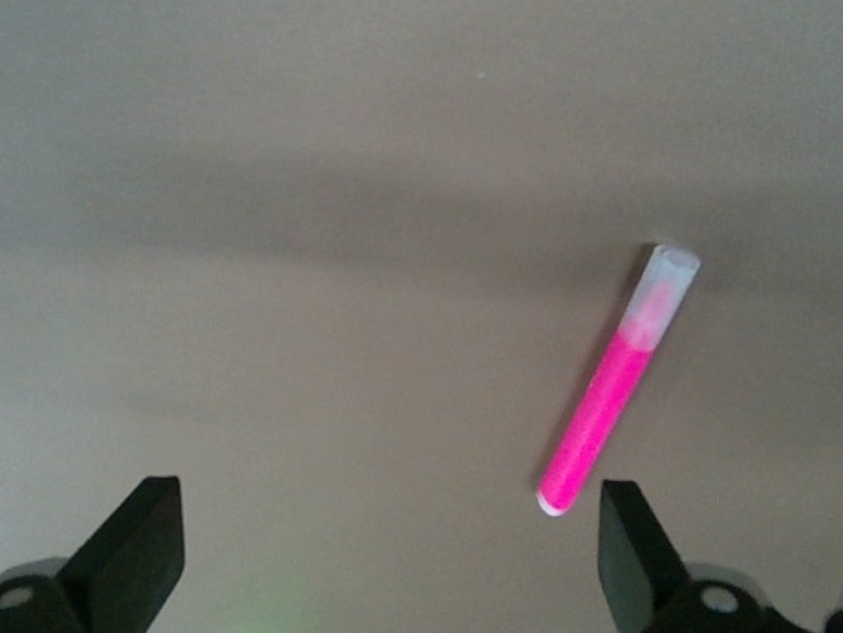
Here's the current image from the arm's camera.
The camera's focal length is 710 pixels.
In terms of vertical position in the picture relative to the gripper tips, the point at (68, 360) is further up.
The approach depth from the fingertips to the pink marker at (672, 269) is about 79 millimetres.
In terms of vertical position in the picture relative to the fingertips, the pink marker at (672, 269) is further up.
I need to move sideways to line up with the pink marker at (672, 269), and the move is 90 millimetres right.
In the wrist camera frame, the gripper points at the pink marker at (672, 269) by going up.
